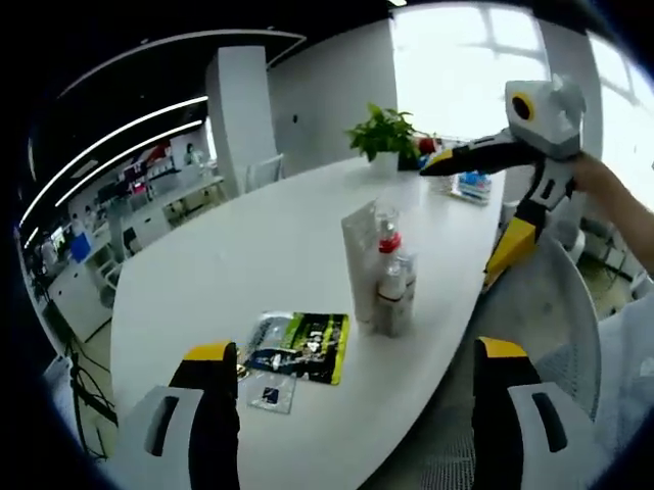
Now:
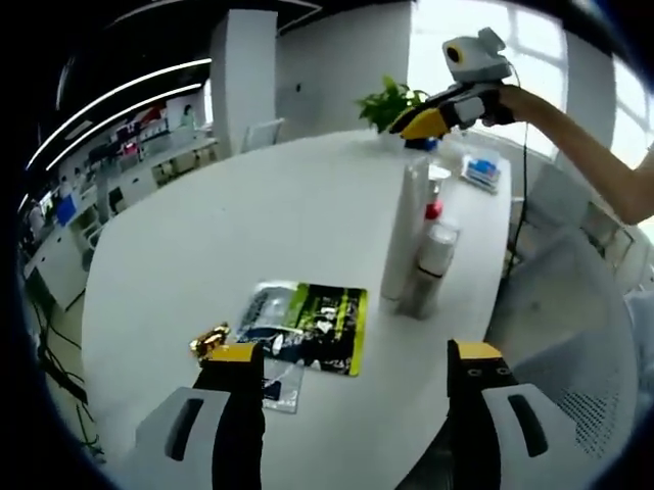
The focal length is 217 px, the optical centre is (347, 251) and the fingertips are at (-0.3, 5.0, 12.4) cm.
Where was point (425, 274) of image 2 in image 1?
[385, 300]
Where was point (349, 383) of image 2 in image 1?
[332, 390]
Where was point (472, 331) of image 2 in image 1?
[444, 346]
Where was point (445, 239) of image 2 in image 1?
[395, 270]
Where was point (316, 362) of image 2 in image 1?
[306, 374]
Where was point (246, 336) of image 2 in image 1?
[252, 356]
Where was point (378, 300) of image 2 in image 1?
[356, 323]
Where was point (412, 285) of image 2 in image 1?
[378, 309]
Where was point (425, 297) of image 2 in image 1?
[391, 319]
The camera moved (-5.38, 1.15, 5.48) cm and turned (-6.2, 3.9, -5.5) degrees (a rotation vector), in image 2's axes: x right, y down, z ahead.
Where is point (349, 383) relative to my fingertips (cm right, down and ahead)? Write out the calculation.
Same point in image 1: (332, 390)
Lens distortion: too large to triangulate
Estimated depth: about 19.0 cm
Right of the camera: about 0.3 cm
Down from the camera: about 13.4 cm
From the fingertips = (right, down, depth) - fingertips = (0.3, 13.4, 19.0) - (-0.3, 5.0, 12.4) = (0.6, 8.4, 6.6) cm
Between the fingers? no
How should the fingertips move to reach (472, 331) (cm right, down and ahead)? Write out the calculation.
Same point in image 1: (444, 346)
Lens distortion: too large to triangulate
Estimated depth: about 23.1 cm
Right of the camera: about 16.1 cm
Down from the camera: about 10.3 cm
From the fingertips = (right, down, depth) - fingertips = (16.1, 10.3, 23.1) - (-0.3, 5.0, 12.4) = (16.4, 5.3, 10.7) cm
Between the fingers? no
